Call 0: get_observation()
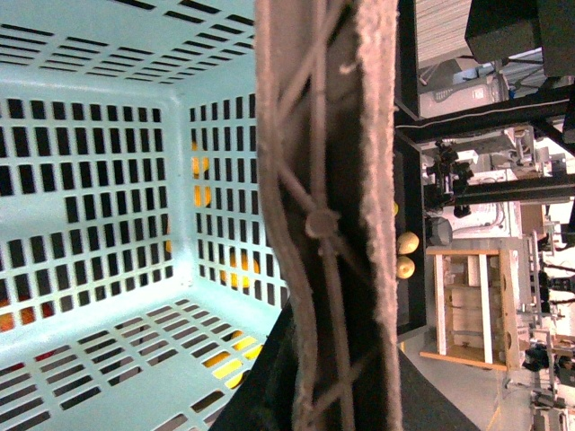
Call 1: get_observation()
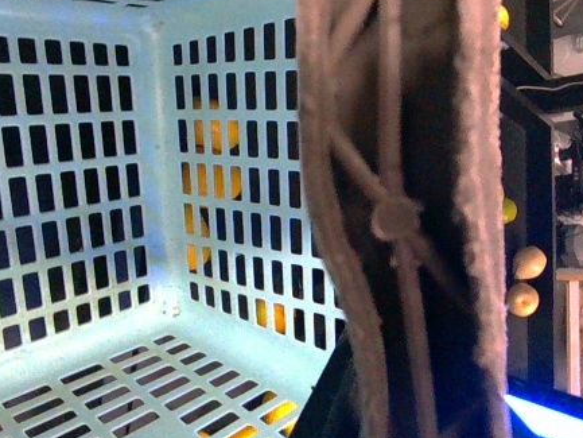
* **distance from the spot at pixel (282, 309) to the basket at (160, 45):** 6.9 inches
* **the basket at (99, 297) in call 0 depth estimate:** 12.4 inches
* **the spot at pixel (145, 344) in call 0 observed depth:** 11.5 inches
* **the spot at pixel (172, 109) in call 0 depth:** 13.0 inches
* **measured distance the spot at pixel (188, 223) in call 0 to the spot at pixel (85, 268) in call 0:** 3.9 inches
